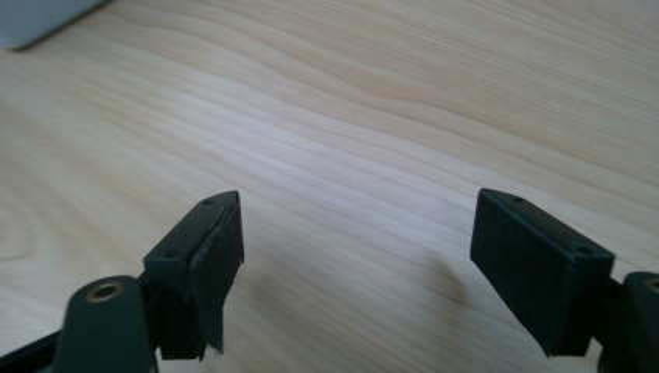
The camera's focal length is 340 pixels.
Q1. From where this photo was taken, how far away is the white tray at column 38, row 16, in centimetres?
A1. 15.9 cm

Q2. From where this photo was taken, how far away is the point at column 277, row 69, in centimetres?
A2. 15.8 cm

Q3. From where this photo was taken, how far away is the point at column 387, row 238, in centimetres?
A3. 11.7 cm

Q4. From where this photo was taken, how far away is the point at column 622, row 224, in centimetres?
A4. 12.0 cm

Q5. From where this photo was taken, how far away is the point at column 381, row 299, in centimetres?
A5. 10.7 cm

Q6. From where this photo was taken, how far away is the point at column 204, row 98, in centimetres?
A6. 14.9 cm

